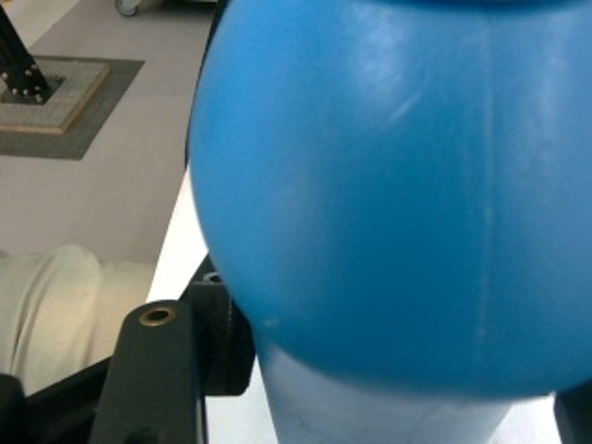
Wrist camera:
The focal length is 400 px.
which one is more distant the point at (50, 274) or the point at (245, 363) -> point at (50, 274)
Guess how far the point at (21, 34) is from the lens. (in metres) Just the number. -> 2.048
What's the distance from my viewpoint to the point at (54, 230) (metres)? Just the number. -> 1.225
